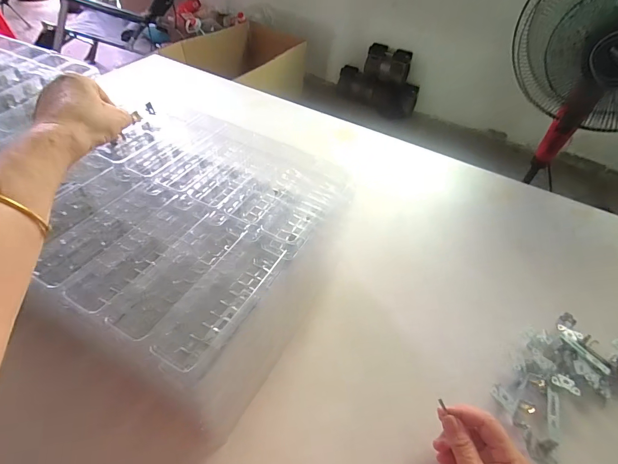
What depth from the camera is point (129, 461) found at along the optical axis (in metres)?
0.390

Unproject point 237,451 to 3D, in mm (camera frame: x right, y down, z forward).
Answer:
(-83, 257, 421)

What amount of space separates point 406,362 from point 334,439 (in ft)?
0.477

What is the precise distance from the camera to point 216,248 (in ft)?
1.366

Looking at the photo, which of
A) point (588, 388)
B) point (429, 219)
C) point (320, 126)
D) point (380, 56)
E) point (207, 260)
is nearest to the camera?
point (207, 260)

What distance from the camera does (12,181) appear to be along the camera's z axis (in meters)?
0.273

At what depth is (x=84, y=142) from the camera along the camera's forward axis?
13.36 inches

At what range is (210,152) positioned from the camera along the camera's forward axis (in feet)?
1.801

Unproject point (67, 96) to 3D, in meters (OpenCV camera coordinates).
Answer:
(-0.235, -0.131, 0.350)

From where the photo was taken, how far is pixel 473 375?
0.504 metres

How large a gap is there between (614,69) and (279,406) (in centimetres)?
95.7

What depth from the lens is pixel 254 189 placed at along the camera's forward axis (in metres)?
0.501

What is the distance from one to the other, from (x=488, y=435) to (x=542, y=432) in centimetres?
12.5

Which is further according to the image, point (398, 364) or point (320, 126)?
point (320, 126)

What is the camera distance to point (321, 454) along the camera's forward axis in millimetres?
437

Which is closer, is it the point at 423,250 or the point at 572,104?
the point at 423,250

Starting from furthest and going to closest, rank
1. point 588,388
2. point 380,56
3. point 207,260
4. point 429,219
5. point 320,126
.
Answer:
1. point 380,56
2. point 320,126
3. point 429,219
4. point 588,388
5. point 207,260

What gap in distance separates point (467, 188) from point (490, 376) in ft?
1.578

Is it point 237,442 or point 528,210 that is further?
point 528,210

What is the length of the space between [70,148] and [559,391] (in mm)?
636

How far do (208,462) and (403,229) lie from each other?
0.490m

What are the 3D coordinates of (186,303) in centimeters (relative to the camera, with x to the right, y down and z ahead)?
(-12.5, 7.3, 36.8)

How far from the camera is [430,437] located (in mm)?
441
